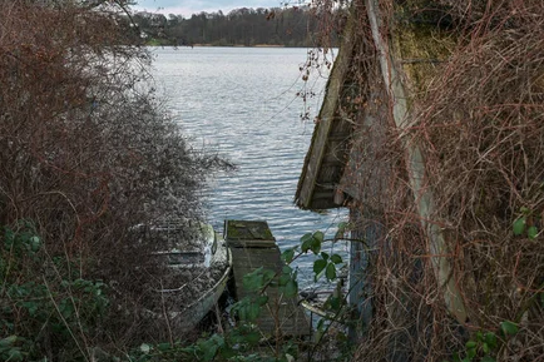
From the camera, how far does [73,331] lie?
5.82 m

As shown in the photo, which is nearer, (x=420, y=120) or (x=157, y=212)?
(x=420, y=120)

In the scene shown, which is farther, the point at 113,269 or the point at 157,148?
the point at 157,148

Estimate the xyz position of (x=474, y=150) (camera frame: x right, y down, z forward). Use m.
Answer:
(1.09, -0.16, 3.78)

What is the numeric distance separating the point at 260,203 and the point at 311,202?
54.1 feet

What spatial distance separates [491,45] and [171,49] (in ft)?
73.5

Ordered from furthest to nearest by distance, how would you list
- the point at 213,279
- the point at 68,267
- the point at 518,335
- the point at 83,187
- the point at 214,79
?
the point at 214,79, the point at 213,279, the point at 83,187, the point at 68,267, the point at 518,335

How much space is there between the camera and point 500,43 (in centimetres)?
399

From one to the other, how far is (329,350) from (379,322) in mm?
1786

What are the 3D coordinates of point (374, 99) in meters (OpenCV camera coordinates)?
(0.79, -0.63, 5.37)

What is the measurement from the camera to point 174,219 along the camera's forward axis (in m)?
14.1

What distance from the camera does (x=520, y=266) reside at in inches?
139

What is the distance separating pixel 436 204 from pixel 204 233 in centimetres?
1163

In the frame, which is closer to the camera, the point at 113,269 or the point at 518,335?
the point at 518,335

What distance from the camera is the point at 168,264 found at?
12966 mm

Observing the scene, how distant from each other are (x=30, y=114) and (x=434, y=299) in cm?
657

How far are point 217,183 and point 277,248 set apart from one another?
347 inches

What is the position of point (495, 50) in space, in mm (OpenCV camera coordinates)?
(1231, -718, 3853)

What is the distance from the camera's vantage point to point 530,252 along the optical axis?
3431mm

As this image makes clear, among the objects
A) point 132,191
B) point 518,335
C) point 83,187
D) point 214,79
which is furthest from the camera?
point 214,79

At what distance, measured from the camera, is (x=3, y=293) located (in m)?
5.72

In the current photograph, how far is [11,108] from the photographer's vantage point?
866cm

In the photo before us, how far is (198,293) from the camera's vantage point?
13293 millimetres
